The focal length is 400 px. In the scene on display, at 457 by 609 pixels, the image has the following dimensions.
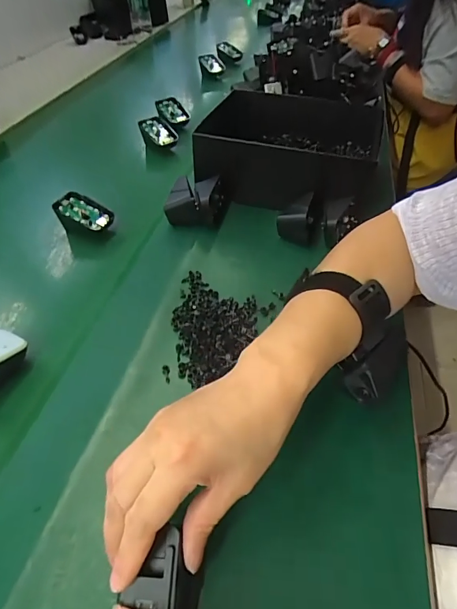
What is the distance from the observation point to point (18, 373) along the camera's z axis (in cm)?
36.6

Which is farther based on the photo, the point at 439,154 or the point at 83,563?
the point at 439,154

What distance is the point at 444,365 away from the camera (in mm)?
1144

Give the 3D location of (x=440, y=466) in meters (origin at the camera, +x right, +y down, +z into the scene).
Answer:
(0.181, 0.138, 0.340)

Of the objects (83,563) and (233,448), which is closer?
(233,448)

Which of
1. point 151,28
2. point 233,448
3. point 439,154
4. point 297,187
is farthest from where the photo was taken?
point 151,28

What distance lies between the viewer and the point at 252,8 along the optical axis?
156.4 cm

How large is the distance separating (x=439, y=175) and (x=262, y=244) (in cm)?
78.4

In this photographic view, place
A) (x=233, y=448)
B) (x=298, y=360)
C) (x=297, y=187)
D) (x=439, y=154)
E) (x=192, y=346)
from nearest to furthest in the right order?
(x=233, y=448)
(x=298, y=360)
(x=192, y=346)
(x=297, y=187)
(x=439, y=154)

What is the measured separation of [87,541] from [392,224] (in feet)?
1.054

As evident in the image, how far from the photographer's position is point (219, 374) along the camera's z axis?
0.345m

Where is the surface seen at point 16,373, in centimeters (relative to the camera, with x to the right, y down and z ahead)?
(-19.5, 6.3, 36.6)

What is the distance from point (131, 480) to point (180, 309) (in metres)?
0.207

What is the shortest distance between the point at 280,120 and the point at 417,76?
48.3 cm

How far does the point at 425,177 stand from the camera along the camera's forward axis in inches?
40.45

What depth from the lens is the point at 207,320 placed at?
389 millimetres

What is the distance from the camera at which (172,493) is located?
8.05 inches

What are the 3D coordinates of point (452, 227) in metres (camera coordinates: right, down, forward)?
(0.155, -0.053, 0.276)

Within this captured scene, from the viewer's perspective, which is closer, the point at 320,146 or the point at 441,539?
the point at 441,539

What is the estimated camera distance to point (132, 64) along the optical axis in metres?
0.991

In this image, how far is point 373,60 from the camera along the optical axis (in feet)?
2.882

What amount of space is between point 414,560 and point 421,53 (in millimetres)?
958

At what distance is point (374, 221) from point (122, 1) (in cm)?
121.7
